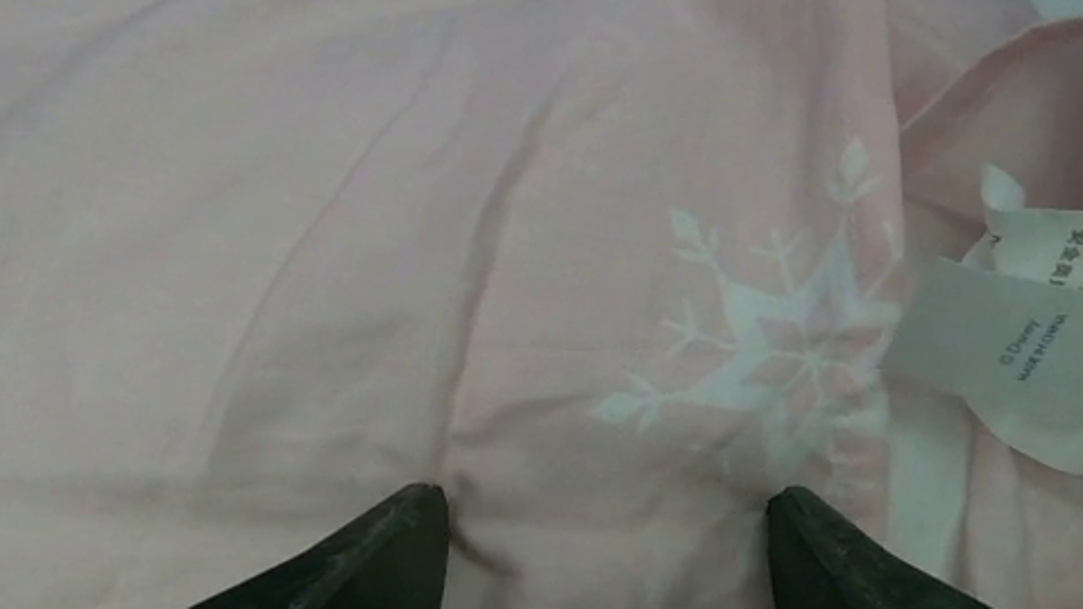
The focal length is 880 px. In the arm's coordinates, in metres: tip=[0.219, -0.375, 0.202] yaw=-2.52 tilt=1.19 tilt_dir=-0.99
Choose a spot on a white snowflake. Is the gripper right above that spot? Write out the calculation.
White snowflake: pixel (803, 342)
Spot straight below the gripper: (609, 494)
Offset right in the picture ≈ 0.035 m
Offset up in the picture ≈ 0.027 m
Picture right, in the arm's axes = (cos(yaw), sin(yaw)) = (cos(-2.52), sin(-2.52)) = (-0.813, -0.582)
Picture up, in the arm's axes = (-sin(yaw), cos(yaw)) = (0.582, -0.813)
Move = offset right × picture right + offset up × picture up = 0.035 × (-0.813, -0.582) + 0.027 × (0.582, -0.813) = (-0.013, -0.042) m
New position = tip + move = (0.219, -0.375) + (-0.013, -0.042) = (0.206, -0.417) m
Length of the move = √((-0.013)² + (-0.042)²) = 0.044 m
Lined up (within 0.02 m)? 0.044 ≥ 0.02, so no
